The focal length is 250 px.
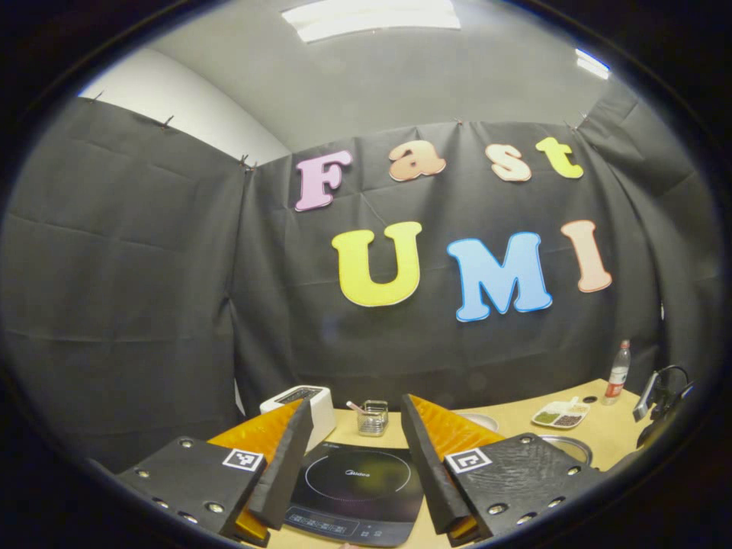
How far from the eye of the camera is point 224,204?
1.061 metres

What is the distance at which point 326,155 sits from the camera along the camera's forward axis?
1.106m

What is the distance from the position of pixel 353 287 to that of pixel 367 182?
0.517 m

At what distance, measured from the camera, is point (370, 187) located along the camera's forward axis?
0.979 m

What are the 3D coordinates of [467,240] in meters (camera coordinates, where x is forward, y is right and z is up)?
(0.825, 0.367, 0.141)

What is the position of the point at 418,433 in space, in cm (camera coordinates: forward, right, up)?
(9.8, 2.7, -9.2)

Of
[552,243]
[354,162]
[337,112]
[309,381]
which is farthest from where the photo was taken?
[337,112]

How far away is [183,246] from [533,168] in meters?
1.536

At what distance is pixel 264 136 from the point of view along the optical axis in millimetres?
1881

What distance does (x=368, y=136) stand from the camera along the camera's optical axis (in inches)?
42.65

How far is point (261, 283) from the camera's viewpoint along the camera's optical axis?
3.262 feet

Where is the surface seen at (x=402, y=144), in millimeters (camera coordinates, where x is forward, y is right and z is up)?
(1004, 175, 705)

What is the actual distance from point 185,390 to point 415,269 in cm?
102.1

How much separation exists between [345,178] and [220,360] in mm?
1055

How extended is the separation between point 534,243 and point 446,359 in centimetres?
58.9

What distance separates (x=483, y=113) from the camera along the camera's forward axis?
162.9cm

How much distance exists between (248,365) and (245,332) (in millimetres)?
170

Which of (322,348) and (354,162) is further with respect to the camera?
(354,162)

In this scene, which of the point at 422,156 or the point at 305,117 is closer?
the point at 422,156

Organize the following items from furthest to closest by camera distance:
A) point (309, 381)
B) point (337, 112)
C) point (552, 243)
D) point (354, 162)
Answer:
point (337, 112)
point (354, 162)
point (309, 381)
point (552, 243)

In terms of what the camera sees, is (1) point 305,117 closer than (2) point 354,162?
No

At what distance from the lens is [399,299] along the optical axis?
0.857 m

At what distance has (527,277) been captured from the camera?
0.743m
